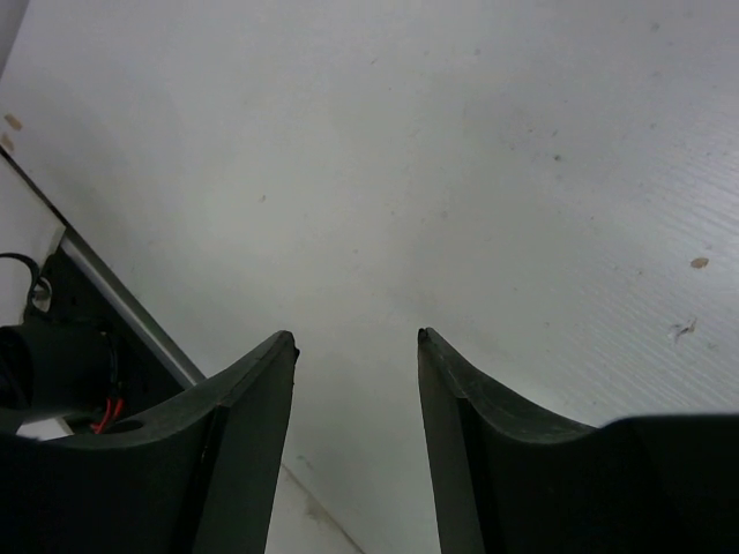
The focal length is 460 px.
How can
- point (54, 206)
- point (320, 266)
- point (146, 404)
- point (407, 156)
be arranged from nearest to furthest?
point (407, 156), point (320, 266), point (146, 404), point (54, 206)

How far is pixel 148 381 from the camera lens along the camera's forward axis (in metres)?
0.31

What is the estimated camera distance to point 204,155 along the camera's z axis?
0.30m

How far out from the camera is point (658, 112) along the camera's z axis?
18.3 cm

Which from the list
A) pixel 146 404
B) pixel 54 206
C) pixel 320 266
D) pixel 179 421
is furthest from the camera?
pixel 54 206

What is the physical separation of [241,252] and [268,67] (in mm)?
113

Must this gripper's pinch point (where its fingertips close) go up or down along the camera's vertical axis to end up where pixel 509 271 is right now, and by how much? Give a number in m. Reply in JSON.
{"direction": "up", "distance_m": 0.023}

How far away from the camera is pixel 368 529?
235mm

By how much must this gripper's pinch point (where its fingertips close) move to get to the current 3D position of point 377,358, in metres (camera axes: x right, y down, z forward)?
(0.008, 0.021, 0.087)

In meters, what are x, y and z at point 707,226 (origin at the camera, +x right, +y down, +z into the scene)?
(0.130, -0.021, 0.175)

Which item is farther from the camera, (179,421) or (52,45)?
(52,45)

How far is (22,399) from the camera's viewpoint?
0.26 metres

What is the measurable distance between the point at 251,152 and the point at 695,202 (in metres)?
0.23

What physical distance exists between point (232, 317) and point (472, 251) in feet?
0.50

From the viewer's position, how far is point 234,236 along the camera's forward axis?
11.13 inches

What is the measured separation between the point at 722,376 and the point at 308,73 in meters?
0.25

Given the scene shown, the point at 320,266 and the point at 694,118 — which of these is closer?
the point at 694,118

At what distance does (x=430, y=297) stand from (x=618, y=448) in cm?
19.0

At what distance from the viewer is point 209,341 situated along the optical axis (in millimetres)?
290

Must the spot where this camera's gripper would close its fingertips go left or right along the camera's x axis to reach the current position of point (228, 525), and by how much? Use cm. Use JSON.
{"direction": "left", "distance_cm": 2.1}

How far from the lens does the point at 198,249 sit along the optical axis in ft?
0.97

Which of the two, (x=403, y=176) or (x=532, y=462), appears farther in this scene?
(x=403, y=176)

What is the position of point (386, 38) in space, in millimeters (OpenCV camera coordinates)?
(8, -128, 240)

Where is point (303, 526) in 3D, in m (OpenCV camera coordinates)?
(-0.038, 0.135, 0.248)

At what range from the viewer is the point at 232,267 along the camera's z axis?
28.3 cm

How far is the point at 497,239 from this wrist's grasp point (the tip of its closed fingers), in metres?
0.10

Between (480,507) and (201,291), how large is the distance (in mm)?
263
